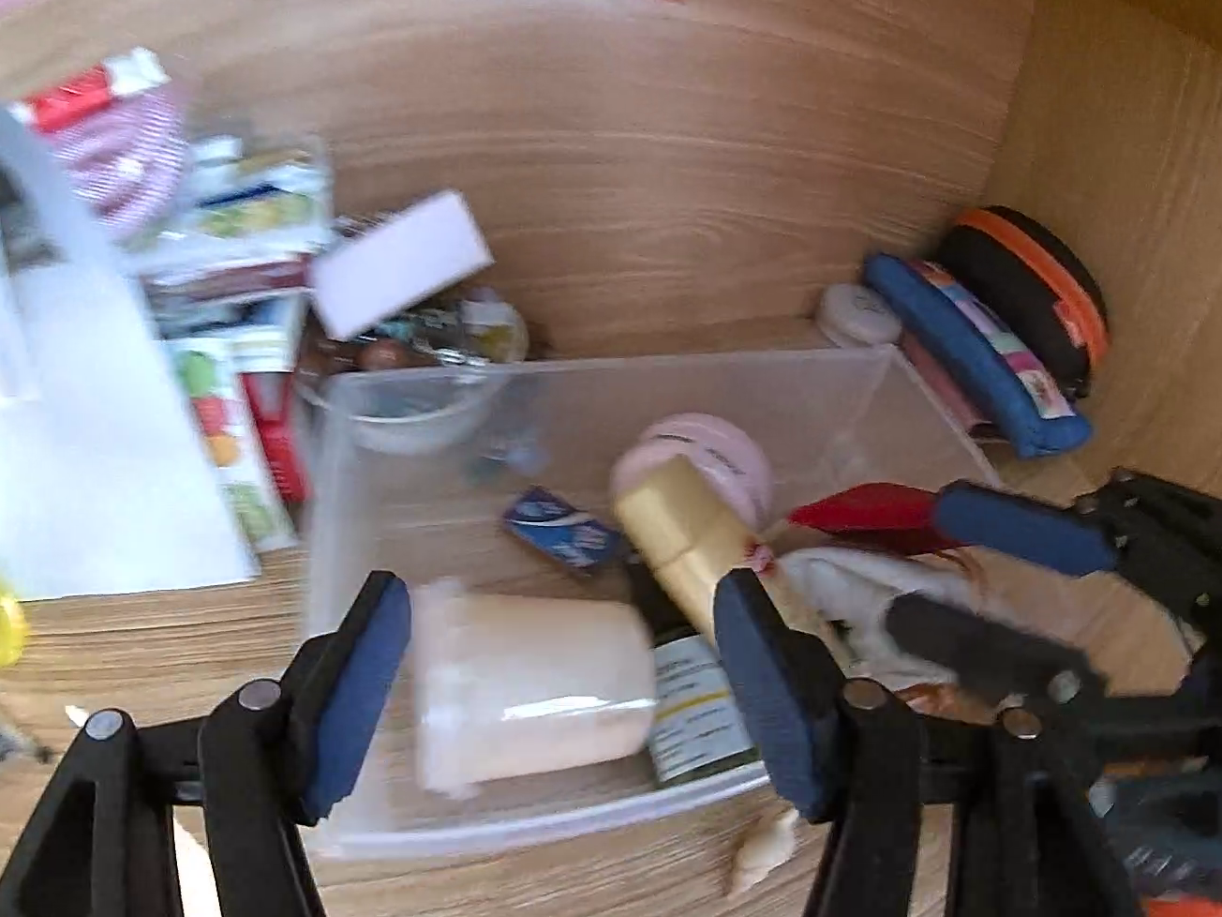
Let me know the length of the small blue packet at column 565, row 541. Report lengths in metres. 0.051 metres
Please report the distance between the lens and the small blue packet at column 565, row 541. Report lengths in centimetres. 23.9 centimetres
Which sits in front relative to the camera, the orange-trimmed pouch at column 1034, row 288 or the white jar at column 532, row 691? the white jar
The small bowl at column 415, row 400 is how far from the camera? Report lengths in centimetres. 22.0 centimetres
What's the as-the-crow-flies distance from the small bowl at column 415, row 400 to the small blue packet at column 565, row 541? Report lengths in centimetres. 8.4 centimetres
